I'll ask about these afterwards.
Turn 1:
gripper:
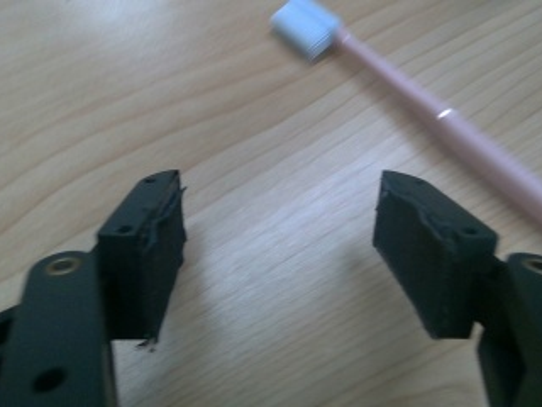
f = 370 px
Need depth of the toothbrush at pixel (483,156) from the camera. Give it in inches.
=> 5.4 inches.
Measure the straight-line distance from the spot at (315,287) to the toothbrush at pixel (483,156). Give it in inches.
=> Looks like 3.2 inches.
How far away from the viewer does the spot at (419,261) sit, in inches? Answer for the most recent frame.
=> That's 3.3 inches.
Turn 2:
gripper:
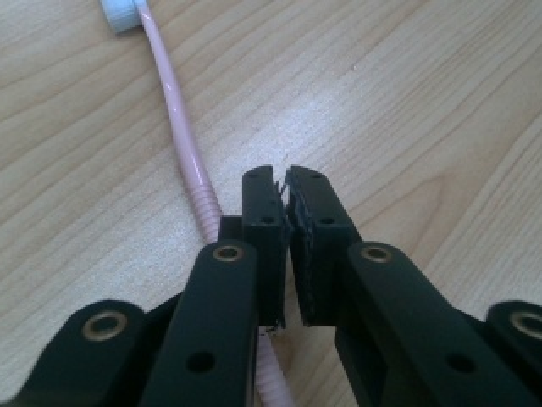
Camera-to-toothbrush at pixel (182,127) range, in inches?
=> 5.0 inches or so.
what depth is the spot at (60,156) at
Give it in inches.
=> 4.7 inches.
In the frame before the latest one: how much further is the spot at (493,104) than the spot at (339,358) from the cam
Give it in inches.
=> About 1.7 inches further away.
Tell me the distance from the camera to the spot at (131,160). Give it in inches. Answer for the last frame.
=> 4.9 inches or so.
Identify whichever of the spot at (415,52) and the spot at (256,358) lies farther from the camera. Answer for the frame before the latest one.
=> The more distant is the spot at (415,52).
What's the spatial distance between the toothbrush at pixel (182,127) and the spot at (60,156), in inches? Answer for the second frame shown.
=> The distance is about 1.6 inches.
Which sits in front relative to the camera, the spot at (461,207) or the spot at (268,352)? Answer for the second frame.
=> The spot at (268,352) is in front.
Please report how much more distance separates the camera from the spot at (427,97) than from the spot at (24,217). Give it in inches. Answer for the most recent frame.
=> Roughly 1.5 inches farther from the camera.
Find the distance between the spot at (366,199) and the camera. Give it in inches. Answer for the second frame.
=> Estimated at 5.1 inches.
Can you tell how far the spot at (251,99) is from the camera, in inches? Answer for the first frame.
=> The depth is 5.6 inches.
